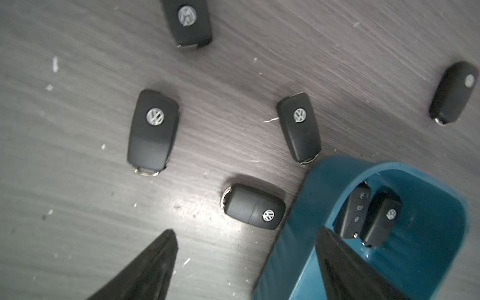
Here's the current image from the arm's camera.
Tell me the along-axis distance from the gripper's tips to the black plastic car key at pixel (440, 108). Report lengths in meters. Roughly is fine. around 0.14 meters
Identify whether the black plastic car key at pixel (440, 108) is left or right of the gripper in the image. right
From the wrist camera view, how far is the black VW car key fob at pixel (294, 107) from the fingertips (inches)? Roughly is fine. around 5 inches
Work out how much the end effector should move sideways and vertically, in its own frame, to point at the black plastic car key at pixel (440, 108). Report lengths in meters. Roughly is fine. 0.24 meters to the right, 0.03 meters up
